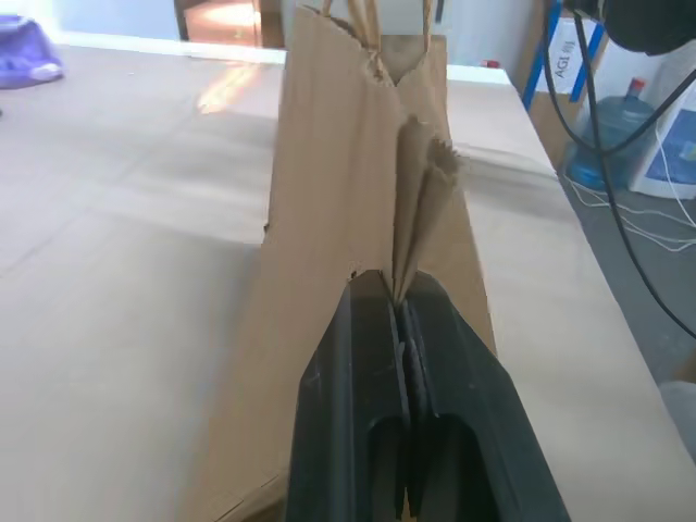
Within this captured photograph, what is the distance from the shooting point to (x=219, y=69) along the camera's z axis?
24.23 inches

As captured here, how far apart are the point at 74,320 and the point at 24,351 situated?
2.7cm

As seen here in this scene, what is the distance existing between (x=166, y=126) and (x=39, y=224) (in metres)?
0.183

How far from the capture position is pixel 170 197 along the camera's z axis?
0.333 m

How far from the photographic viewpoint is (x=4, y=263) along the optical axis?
266 mm

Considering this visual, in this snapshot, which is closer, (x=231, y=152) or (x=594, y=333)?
(x=594, y=333)

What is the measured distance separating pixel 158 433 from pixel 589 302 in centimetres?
25.6

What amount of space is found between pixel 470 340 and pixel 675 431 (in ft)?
0.674

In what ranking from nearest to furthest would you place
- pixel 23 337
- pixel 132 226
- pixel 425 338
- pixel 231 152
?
pixel 425 338 → pixel 23 337 → pixel 132 226 → pixel 231 152

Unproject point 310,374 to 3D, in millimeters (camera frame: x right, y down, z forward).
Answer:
(-6, 17, 65)

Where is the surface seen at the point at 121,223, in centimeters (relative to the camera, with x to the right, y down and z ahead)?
(-16.3, -2.8, 30.4)

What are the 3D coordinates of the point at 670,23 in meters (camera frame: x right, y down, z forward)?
(0.198, -0.147, 0.258)

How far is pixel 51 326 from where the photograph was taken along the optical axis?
0.755 ft

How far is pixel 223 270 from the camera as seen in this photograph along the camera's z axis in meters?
0.271

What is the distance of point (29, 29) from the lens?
518mm

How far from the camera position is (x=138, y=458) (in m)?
0.176

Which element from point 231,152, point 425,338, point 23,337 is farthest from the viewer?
point 231,152

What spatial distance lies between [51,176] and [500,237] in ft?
1.201

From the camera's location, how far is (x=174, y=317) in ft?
0.784

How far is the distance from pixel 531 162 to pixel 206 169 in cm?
31.3

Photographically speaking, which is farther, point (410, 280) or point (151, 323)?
point (151, 323)

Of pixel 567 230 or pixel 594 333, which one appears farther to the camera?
pixel 567 230

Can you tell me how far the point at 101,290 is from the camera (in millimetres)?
252
